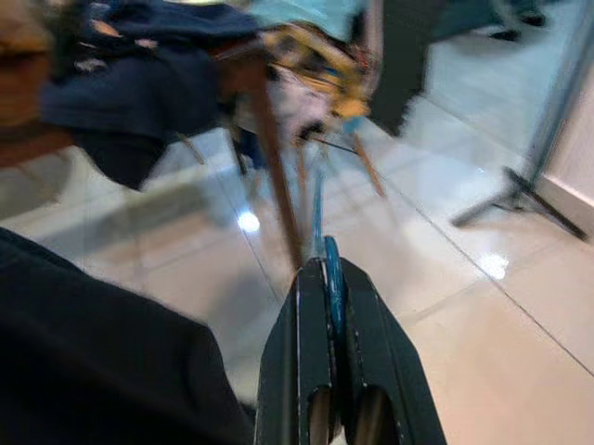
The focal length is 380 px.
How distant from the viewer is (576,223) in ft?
3.39

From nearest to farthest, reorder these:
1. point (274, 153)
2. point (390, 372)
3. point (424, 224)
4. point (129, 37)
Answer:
point (390, 372), point (129, 37), point (274, 153), point (424, 224)

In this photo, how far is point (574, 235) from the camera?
3.297 feet

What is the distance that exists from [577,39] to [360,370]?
3.592 feet

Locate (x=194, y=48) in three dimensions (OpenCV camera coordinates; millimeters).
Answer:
(-171, -282, 624)

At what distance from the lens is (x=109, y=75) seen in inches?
23.63

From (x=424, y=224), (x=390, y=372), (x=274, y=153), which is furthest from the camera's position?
(x=424, y=224)

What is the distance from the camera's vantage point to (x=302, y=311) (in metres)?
0.08

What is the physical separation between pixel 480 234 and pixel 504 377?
402 mm

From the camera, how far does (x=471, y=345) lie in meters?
0.86

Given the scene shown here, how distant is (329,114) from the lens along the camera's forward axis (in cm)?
92.8

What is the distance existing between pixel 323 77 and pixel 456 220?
57.6 centimetres

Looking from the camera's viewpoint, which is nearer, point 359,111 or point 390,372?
point 390,372

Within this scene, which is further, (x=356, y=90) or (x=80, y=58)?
(x=356, y=90)

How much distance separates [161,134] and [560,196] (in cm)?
108.2

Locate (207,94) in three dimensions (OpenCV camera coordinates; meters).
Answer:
(-0.149, -0.206, 0.626)

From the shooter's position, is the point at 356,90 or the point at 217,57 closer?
the point at 217,57

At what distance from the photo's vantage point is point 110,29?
605 mm

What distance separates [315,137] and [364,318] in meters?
0.89

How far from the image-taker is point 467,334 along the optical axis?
0.88m

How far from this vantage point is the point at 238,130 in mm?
921

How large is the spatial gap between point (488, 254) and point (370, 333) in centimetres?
107.0

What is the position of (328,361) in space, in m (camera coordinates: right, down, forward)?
(0.006, 0.027, 0.070)
